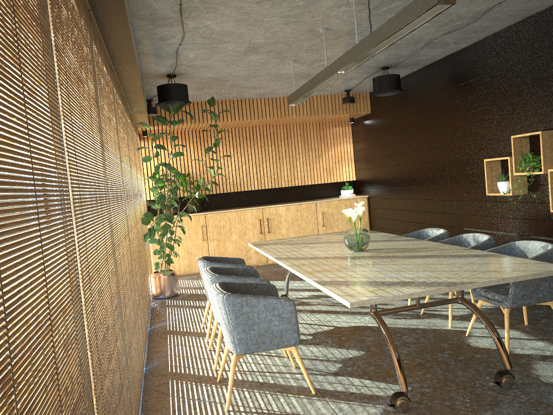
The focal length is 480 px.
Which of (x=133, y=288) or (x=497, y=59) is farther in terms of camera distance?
(x=497, y=59)

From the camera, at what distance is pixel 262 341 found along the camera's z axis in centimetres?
387

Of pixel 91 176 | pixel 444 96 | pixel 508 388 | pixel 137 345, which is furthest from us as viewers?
pixel 444 96

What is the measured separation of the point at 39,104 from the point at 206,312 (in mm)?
4816

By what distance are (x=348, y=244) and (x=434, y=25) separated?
115 inches

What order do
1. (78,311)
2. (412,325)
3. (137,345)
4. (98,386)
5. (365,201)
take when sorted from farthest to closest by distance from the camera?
(365,201) > (412,325) > (137,345) > (98,386) > (78,311)

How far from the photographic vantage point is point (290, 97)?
6972 mm

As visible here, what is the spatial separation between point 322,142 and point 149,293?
5688mm

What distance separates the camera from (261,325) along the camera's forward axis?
385 cm

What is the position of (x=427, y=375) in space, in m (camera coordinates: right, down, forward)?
(1.31, 1.45, 4.13)

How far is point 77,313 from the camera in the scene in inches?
72.2

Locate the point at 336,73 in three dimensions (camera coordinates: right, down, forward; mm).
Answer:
(648, -1451, 5201)

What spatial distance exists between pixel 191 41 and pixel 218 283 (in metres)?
2.97

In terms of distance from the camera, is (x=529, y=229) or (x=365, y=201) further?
(x=365, y=201)

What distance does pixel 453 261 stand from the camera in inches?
167

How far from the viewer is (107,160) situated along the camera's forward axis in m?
3.45

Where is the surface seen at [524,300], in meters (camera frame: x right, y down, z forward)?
(2.29, 0.86, 4.43)

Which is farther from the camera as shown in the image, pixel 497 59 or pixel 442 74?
pixel 442 74

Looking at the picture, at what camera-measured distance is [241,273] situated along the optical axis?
531cm

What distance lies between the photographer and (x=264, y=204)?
11.2 metres

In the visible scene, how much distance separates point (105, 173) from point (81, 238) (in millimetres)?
1297

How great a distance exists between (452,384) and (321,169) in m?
7.74

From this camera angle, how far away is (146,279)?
694 cm
